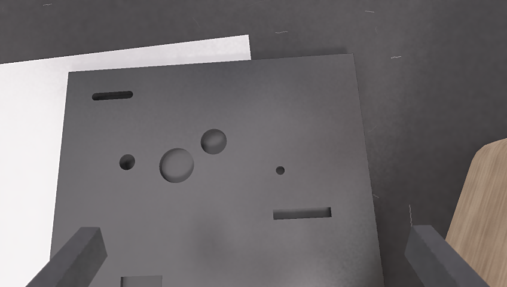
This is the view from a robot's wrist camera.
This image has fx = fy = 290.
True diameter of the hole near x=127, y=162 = 11mm
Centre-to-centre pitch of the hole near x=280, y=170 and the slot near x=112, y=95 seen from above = 127mm
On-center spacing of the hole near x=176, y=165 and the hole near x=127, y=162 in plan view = 33mm
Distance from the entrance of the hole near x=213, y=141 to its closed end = 8mm
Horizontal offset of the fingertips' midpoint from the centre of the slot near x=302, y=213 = 26mm
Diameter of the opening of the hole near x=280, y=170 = 6mm
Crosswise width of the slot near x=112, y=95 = 6mm
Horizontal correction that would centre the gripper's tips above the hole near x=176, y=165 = 66mm
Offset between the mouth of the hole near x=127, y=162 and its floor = 8mm
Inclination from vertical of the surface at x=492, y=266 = 0°
